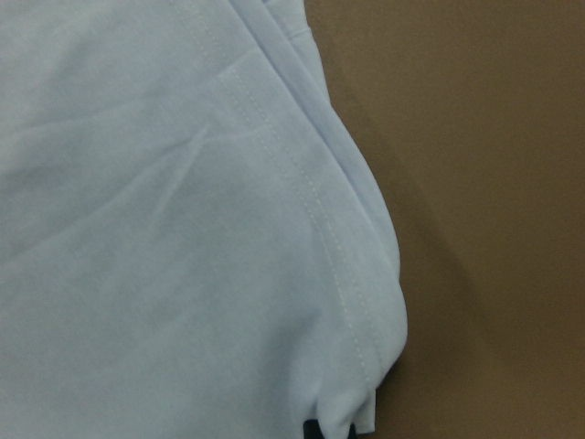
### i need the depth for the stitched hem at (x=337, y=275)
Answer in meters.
0.153 m

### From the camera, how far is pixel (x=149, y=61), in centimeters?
17.8 cm

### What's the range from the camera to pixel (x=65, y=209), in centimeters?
17.1 cm

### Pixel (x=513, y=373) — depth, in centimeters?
15.3 cm

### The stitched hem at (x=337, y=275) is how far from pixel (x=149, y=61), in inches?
4.7 in

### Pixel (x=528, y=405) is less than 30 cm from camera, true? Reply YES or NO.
YES

